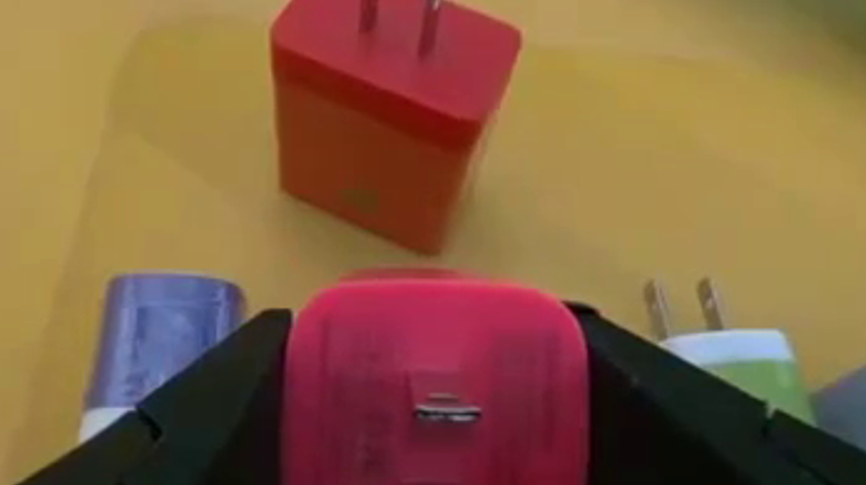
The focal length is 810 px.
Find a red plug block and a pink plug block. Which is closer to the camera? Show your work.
Red plug block: at (391, 100), depth ≈ 15.3 cm
Pink plug block: at (431, 424), depth ≈ 8.6 cm
Compare the depths: 8.6 < 15.3
Closer: pink plug block
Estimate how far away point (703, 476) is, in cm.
6.7
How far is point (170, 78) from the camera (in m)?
0.220
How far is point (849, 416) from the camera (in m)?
0.147
